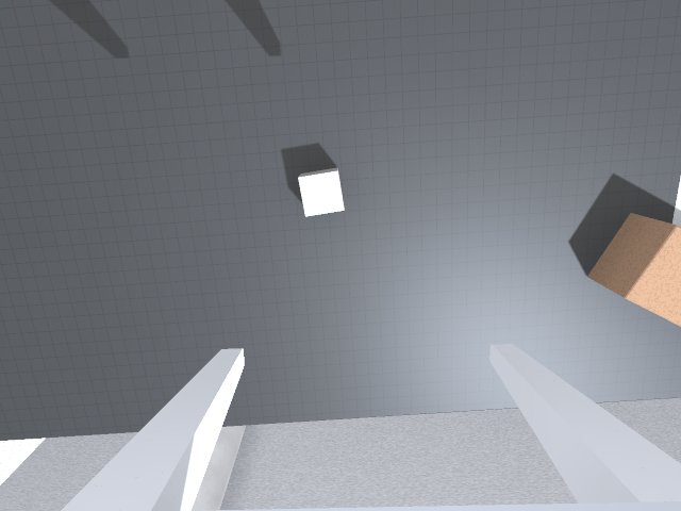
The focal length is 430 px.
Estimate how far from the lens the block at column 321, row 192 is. The camera is 12.3 inches from the block at column 321, row 192.
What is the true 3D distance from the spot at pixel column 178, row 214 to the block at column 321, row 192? Somewhere around 4.8 inches.
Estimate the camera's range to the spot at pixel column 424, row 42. The spot at pixel column 424, row 42 sits about 12.3 inches away.
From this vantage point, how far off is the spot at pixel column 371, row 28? Looks like 12.2 inches.
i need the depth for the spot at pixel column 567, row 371 The spot at pixel column 567, row 371 sits about 15.2 inches away.
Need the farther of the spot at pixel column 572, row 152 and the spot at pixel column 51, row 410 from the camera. It's the spot at pixel column 51, row 410.
